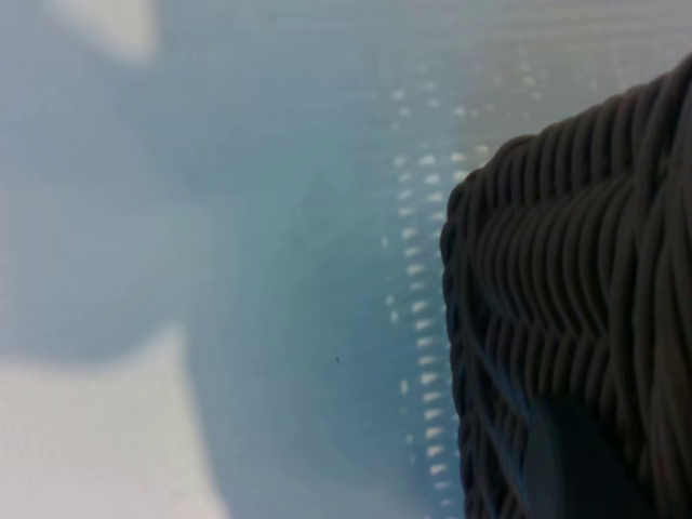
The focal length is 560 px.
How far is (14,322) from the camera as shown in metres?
0.17

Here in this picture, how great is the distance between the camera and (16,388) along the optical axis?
6.73 inches

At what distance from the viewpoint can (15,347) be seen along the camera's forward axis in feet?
0.56

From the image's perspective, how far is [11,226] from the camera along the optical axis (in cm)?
16.9

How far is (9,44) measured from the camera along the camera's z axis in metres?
0.17
